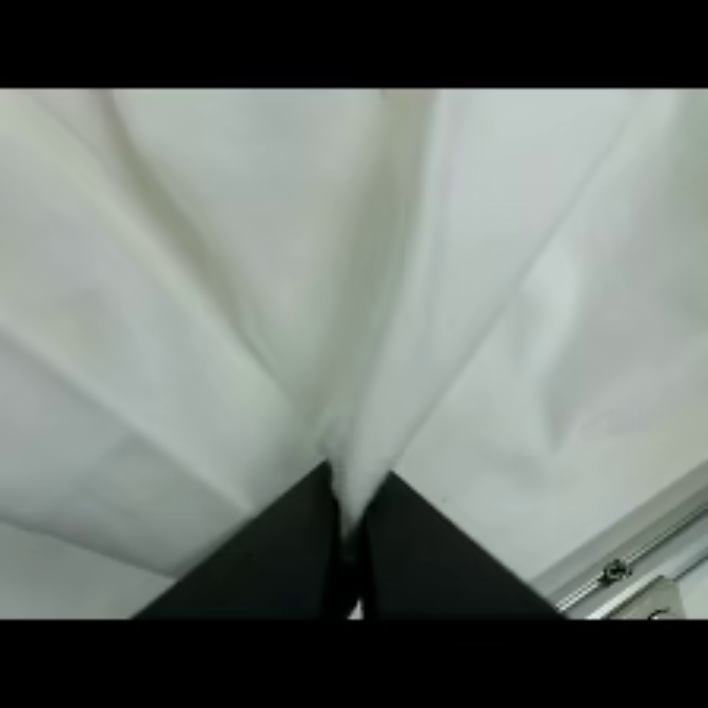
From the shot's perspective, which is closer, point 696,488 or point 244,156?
point 244,156

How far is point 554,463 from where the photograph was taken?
271 millimetres

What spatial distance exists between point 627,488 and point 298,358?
145 millimetres

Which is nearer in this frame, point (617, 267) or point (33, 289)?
point (33, 289)

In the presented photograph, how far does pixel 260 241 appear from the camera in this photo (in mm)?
213

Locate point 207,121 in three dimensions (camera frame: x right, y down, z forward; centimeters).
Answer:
(-3.2, -6.4, 19.9)

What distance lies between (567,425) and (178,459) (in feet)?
0.451

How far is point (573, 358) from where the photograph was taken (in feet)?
0.865

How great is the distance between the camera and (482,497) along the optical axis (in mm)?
264

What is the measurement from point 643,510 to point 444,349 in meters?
0.116

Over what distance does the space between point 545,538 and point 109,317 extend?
0.176 meters

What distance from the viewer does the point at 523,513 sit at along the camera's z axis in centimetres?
27.3

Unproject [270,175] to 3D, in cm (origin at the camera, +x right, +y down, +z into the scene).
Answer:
(-1.7, -5.3, 21.0)

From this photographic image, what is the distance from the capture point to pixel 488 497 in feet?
0.871

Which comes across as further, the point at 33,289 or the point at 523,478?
the point at 523,478

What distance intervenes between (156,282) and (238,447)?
53mm

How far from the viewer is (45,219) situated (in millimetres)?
190

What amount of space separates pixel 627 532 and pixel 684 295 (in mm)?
93

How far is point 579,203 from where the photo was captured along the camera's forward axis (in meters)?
0.253

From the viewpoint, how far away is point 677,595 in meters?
0.294

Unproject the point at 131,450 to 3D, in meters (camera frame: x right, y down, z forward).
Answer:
(-0.055, 0.023, 0.210)
